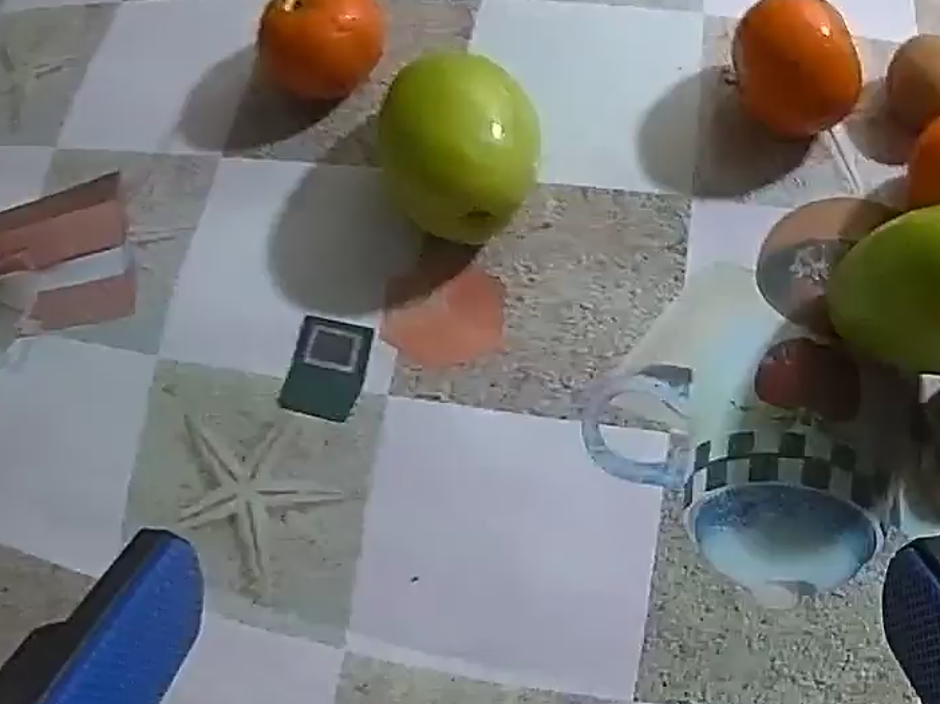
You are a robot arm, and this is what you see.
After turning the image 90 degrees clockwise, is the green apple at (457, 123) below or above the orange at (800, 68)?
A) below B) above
B)
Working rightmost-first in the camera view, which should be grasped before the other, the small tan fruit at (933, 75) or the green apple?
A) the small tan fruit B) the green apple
A)
